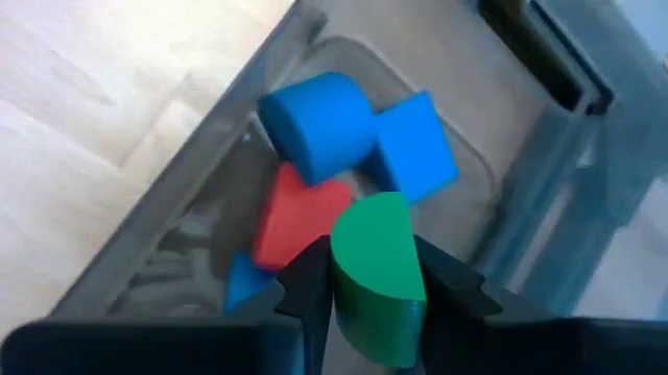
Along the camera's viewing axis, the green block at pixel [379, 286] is 7.7 cm out.
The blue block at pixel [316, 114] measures 3.9 cm across.
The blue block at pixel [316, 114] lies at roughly 11.5 cm from the camera.
